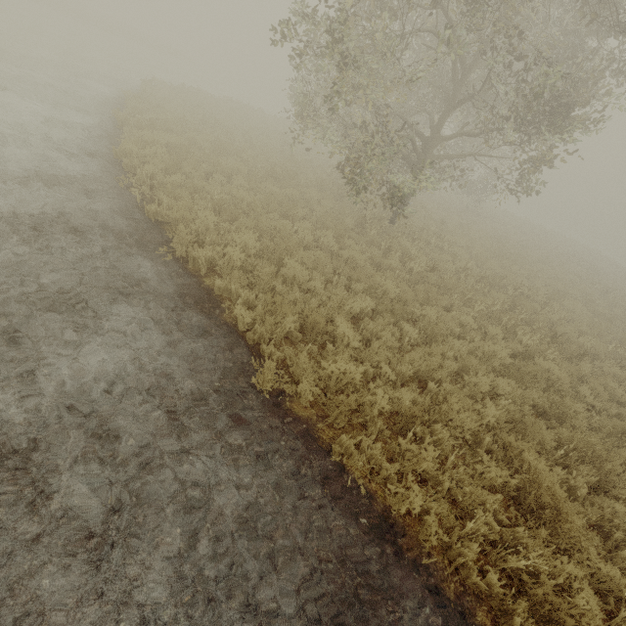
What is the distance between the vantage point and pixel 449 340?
724 centimetres

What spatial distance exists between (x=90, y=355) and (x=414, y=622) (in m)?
4.73

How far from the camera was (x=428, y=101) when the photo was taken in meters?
14.1

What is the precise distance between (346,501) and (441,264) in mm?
9005

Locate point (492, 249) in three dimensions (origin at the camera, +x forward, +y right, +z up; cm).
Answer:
(1627, 933, 328)

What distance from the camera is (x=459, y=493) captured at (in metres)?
4.08

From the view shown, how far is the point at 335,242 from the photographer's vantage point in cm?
954

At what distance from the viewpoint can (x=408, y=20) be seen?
14.0 metres

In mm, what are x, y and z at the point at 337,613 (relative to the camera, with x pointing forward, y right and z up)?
(2936, 234, -2821)

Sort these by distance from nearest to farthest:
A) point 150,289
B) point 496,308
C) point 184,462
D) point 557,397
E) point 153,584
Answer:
1. point 153,584
2. point 184,462
3. point 150,289
4. point 557,397
5. point 496,308

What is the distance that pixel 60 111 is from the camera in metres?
10.7

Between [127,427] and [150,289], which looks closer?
[127,427]

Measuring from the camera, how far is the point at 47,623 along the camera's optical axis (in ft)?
7.59

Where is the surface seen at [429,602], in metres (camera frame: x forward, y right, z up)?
(3.25, 1.21, -3.00)

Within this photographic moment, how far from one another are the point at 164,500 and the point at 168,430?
0.76 meters

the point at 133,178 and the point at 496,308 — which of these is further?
the point at 496,308

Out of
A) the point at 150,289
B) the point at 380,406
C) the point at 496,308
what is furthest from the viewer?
the point at 496,308

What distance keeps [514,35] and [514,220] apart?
27595mm

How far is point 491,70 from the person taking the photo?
869 cm

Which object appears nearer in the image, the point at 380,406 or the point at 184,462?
the point at 184,462

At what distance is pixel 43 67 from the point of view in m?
14.8
